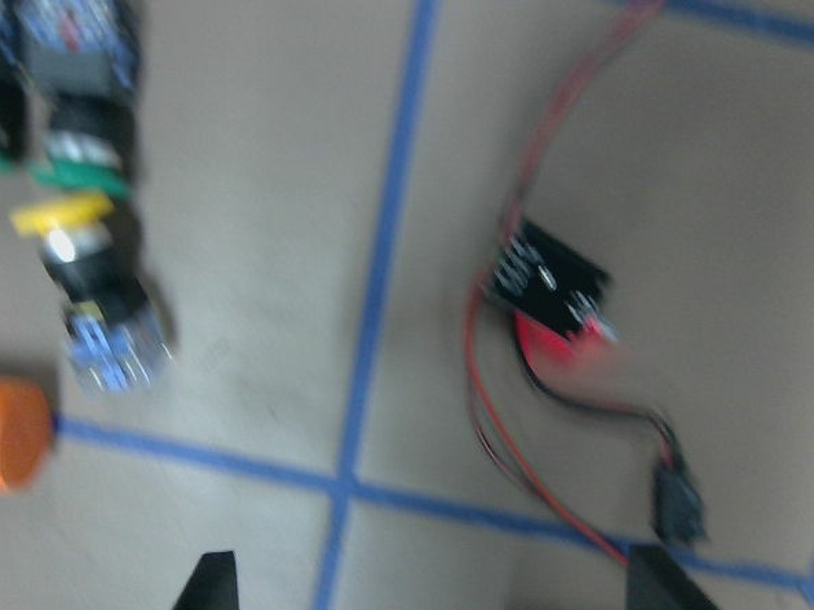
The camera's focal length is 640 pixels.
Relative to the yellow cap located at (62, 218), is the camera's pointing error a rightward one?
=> yes
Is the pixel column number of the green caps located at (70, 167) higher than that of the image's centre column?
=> no
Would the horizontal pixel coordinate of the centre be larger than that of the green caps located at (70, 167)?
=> yes
